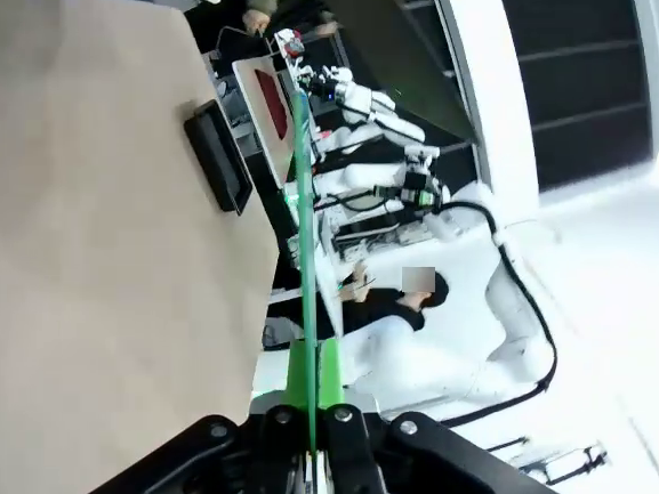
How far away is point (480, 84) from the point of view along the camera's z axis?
3.84 meters

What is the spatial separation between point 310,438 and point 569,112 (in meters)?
4.83

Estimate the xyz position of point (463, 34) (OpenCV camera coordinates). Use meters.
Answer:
(1.341, -2.114, 3.613)

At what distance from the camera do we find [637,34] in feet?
10.79

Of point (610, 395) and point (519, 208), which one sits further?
point (519, 208)

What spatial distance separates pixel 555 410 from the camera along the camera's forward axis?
2343mm

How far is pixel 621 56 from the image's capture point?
345.2 centimetres

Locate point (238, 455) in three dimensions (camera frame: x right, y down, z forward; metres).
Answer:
(-0.023, 0.052, 0.092)

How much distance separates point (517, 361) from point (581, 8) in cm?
433.6

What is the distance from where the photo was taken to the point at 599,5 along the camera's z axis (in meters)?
3.23

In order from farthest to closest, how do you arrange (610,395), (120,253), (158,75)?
(610,395) → (158,75) → (120,253)

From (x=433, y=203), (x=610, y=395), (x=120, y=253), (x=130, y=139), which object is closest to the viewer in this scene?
(x=120, y=253)

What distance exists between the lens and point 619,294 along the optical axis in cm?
287.6

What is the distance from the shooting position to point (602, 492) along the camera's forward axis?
5.711 feet

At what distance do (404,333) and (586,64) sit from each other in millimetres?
4330

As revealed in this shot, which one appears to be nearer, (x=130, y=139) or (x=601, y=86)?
(x=130, y=139)

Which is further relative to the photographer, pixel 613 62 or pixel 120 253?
pixel 613 62

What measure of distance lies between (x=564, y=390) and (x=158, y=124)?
292.2cm

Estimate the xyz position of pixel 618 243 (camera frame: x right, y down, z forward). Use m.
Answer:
(2.805, -0.045, 3.339)

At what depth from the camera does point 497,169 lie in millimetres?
4244

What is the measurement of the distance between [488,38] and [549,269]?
2.35m

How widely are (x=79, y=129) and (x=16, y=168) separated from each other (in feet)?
0.34

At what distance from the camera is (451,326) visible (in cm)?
357.3
